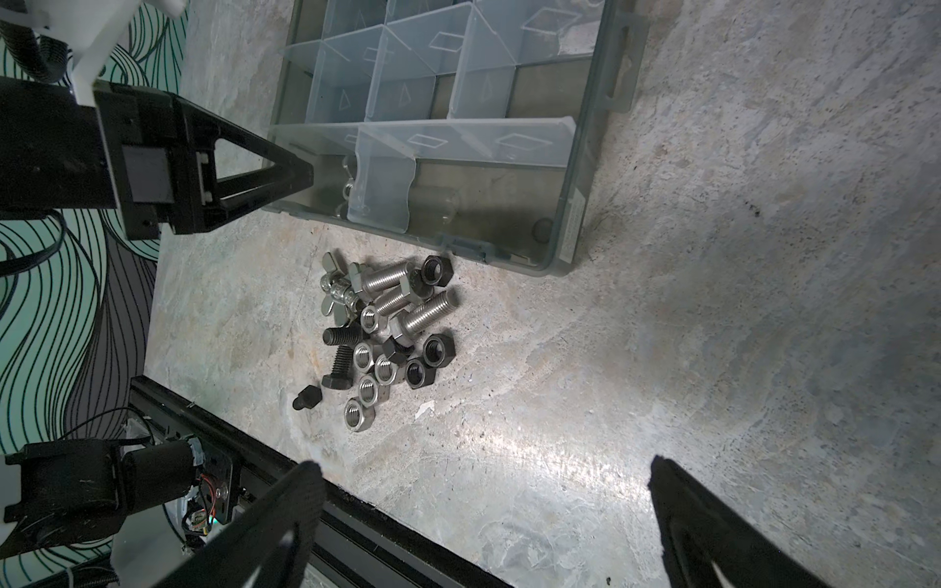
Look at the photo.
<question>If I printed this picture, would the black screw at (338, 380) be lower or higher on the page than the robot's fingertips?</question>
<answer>higher</answer>
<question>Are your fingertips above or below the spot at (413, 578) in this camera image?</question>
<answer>above</answer>
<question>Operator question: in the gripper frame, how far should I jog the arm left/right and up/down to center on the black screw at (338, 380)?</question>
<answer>4.6 inches to the left / 4.0 inches down</answer>
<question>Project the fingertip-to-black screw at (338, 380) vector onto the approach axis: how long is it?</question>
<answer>6.2 inches</answer>
